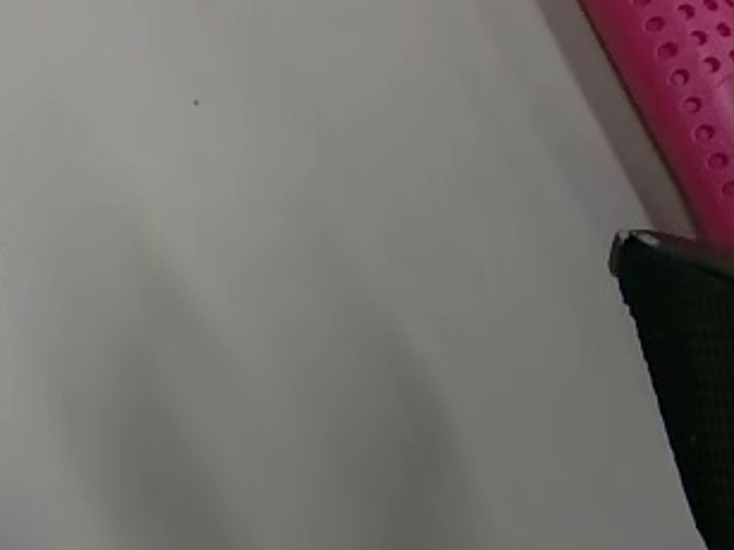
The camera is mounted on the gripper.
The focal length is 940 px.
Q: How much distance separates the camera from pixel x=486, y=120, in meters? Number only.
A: 0.163
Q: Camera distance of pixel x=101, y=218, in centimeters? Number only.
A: 14.3
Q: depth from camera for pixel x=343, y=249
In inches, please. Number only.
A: 5.8
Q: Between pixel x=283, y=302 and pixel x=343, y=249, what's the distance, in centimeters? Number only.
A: 1.3
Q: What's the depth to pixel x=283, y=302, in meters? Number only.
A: 0.143
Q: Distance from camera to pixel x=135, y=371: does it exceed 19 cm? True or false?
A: false
